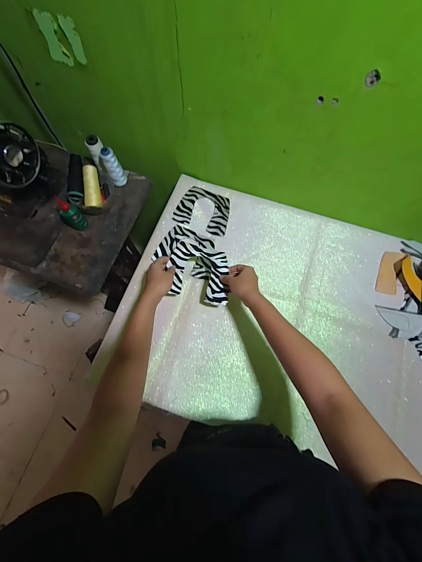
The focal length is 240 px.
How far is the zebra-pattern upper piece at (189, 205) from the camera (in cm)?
68.0
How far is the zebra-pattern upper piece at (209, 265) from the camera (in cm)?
56.8
